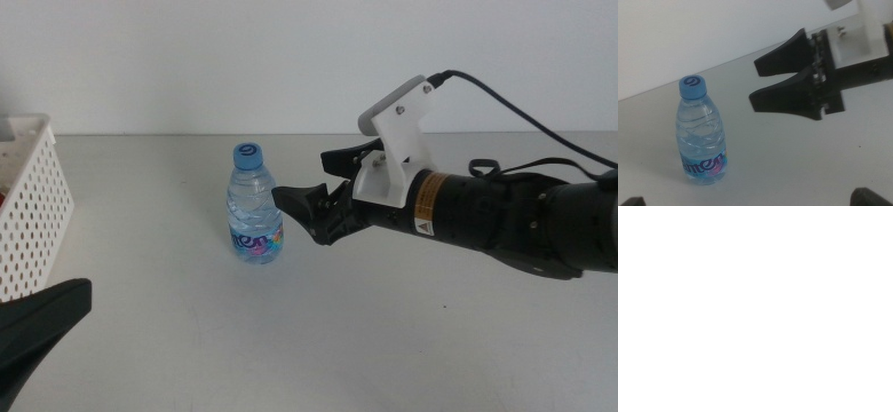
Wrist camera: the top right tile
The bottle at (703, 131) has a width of 6.1 cm.
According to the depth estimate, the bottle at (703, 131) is 41.3 cm from the camera.
